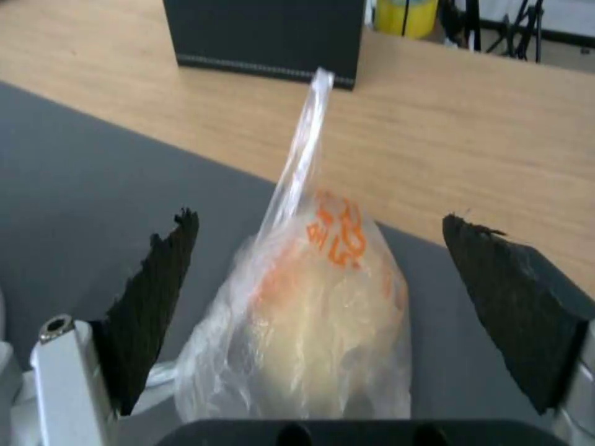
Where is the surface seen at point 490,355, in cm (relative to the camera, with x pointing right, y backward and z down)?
(11.3, -17.5, 5.7)

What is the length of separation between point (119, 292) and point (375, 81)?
0.305 metres

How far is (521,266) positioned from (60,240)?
10.54 inches

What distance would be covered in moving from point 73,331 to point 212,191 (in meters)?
0.176

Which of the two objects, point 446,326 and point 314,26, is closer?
point 446,326

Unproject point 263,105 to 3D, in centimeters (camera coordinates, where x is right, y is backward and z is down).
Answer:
(-3.4, -29.9, -8.8)

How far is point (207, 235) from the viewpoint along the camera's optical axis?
0.716 ft

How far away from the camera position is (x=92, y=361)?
0.070m

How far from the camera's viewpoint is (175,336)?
0.179m

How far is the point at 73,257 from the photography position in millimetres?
208

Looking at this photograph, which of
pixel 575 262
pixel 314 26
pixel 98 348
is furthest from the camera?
pixel 314 26

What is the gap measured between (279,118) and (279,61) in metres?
0.058

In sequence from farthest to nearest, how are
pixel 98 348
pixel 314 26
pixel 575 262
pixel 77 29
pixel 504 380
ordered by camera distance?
pixel 77 29 > pixel 314 26 > pixel 575 262 > pixel 504 380 > pixel 98 348

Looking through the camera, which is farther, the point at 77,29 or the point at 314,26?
the point at 77,29

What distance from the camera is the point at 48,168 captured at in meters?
0.252

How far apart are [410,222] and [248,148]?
0.469ft

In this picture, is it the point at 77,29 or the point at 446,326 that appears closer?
the point at 446,326

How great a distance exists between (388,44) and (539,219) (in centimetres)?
22.7

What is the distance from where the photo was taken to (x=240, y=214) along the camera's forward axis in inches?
8.99

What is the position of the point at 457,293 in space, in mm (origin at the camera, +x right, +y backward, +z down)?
(104, -194, 34)

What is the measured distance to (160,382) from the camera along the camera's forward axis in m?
0.163

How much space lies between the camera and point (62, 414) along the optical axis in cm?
5.8

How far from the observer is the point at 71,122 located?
0.283m
